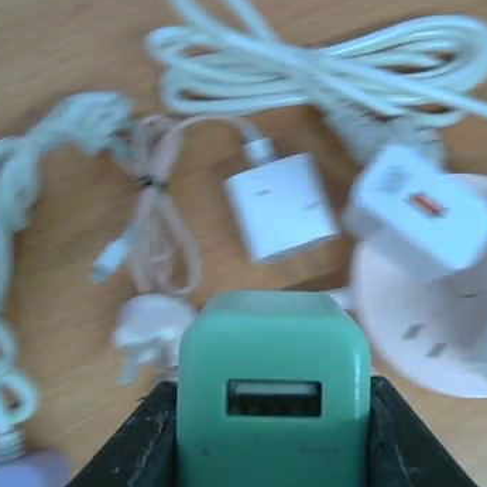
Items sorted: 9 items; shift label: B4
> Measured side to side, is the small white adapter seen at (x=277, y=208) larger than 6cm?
No
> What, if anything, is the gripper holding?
A green charger-like block
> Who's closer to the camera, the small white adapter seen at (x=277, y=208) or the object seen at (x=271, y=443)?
object seen at (x=271, y=443)
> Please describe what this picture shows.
A green block-shaped device with a USB-style port is held in a dark gripper above a wooden surface on which white cables, adapters and a round pale socket unit are laid out.
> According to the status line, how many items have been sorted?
9 items
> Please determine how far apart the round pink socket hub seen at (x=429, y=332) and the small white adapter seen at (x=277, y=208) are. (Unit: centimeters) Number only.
8.7
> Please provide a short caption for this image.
A gripper holds a green charger above assorted cables and adapters.
